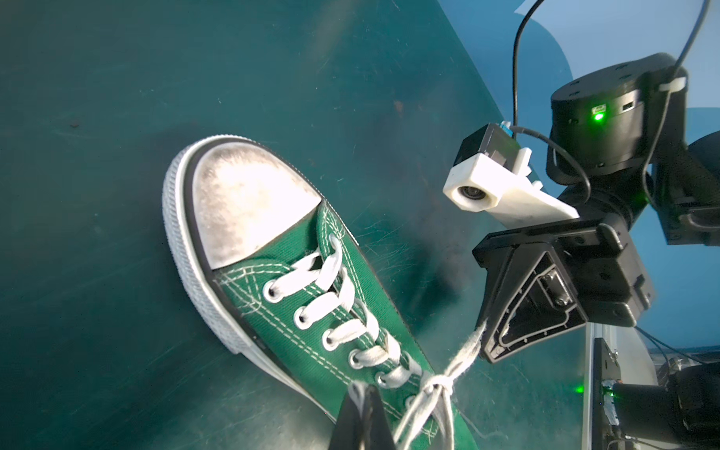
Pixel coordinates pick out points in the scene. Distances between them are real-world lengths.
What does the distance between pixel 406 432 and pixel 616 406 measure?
0.416m

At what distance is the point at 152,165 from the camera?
137mm

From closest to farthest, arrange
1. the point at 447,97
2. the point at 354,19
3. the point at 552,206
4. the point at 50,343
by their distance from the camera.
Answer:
1. the point at 50,343
2. the point at 552,206
3. the point at 354,19
4. the point at 447,97

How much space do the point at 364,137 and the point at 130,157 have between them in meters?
0.163

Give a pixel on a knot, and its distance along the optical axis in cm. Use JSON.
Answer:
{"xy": [438, 380], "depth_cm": 12.4}

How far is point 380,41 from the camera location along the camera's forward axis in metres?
0.305

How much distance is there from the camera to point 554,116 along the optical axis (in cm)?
22.6

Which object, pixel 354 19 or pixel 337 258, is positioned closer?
pixel 337 258

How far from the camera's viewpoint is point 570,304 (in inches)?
7.19

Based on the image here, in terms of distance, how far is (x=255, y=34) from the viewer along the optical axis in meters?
0.204

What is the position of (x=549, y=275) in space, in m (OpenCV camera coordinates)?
(0.131, 0.033, 0.181)

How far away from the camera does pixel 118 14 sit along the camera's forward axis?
0.152 metres

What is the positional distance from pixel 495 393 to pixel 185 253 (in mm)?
272

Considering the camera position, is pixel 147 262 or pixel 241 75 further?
pixel 241 75

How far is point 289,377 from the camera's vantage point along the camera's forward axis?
0.120 m

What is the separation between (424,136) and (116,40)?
0.251 metres

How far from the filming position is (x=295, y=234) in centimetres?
12.9

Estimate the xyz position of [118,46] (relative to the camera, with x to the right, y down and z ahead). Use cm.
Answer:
(-12.9, -8.9, 14.7)
